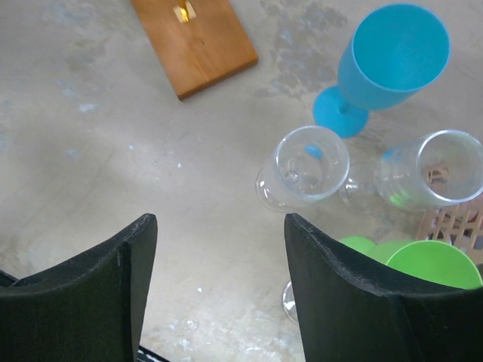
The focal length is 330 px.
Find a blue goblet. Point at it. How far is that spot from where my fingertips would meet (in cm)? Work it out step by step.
Where the fingertips would meet: pixel (220, 219), depth ≈ 15.0 cm
Blue goblet: pixel (395, 59), depth ≈ 32.4 cm
Forward = object depth − fingertip depth = 32.4 − 15.0 = 17.4 cm
Right of the fingertips ≈ 17.2 cm
Down from the fingertips ≈ -14.1 cm
Total distance = √(forward² + right² + down²) = √(17.4² + 17.2² + (-14.1)²) = 28.2 cm
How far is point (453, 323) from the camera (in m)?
0.045
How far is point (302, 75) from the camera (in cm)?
45.0
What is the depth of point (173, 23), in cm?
44.3
